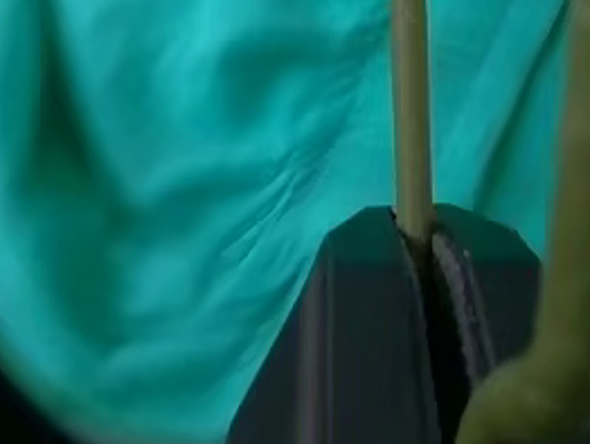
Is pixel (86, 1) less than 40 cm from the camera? Yes
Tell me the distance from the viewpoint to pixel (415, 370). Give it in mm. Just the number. 67
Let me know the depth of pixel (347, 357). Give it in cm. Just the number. 6.7
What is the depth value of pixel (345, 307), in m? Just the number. 0.071
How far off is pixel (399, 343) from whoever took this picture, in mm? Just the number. 68
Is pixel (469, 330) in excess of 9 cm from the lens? No
